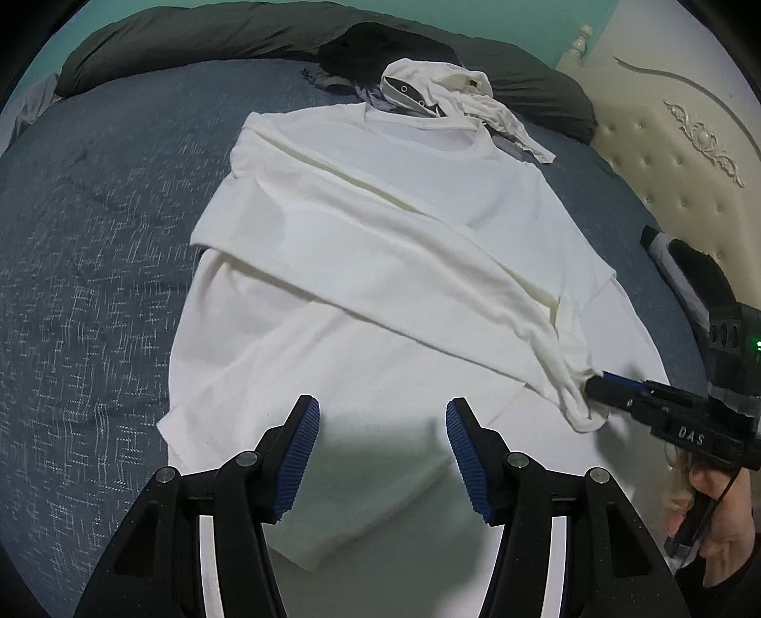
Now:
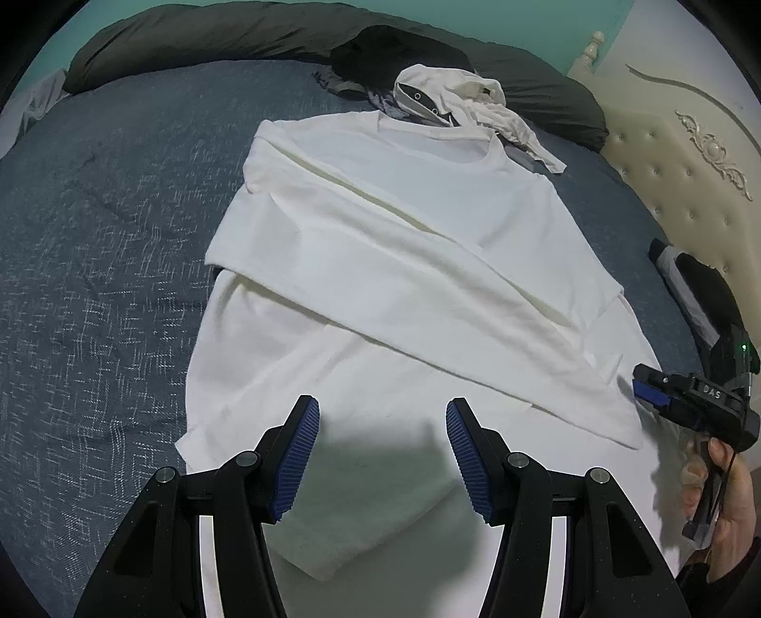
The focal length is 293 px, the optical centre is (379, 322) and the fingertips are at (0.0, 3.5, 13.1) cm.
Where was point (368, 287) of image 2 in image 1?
[353, 264]
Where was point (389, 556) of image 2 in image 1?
[379, 546]
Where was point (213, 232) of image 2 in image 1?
[199, 216]
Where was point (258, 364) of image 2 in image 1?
[241, 342]
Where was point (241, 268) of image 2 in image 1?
[225, 246]
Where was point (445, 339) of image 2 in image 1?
[433, 316]
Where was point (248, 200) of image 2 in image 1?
[233, 184]
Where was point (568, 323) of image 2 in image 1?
[559, 304]
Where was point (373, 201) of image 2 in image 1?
[358, 184]
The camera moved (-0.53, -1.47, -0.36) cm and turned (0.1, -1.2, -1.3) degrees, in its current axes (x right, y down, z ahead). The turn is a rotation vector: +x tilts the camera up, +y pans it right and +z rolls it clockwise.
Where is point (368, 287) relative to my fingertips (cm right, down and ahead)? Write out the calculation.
In image 1: (353, 264)
Lens distortion: small
Corrected for the turn = (353, 264) rotated by (-0.1, 1.2, 1.3) degrees = (360, 264)
Disparity in y = 264 - 287 = -23 px
Pixels from centre = 264 - 322 = -58 px
Depth = (focal length · move down - pixels from centre · move ahead) / disparity = (293 · (-1.47) - (-58) · (-0.36)) / (-23) = (-430.71 - 20.88) / (-23) = -451.59 / (-23) = 19.6 cm
Right of the camera = (x - centre x) · depth / focal length = (368 - 379) · 19.6 / 293 = -0.7 cm
Down from the camera = (y - centre y) · depth / focal length = (287 - 322) · 19.6 / 293 = -2.3 cm
Offset = (right, down, depth) - fingertips = (-0.7, -2.3, 19.6) - (0.0, 3.5, 13.1) = (-0.7, -5.8, 6.5) cm
Between the fingers? no
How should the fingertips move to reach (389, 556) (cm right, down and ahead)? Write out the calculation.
In image 1: (379, 546)
Lens distortion: too large to triangulate
Estimated depth ≈ 12.1 cm
Right of the camera ≈ 0.5 cm
Down from the camera ≈ 12.7 cm
Offset = (right, down, depth) - fingertips = (0.5, 12.7, 12.1) - (0.0, 3.5, 13.1) = (0.5, 9.2, -1.0) cm
Between the fingers? no
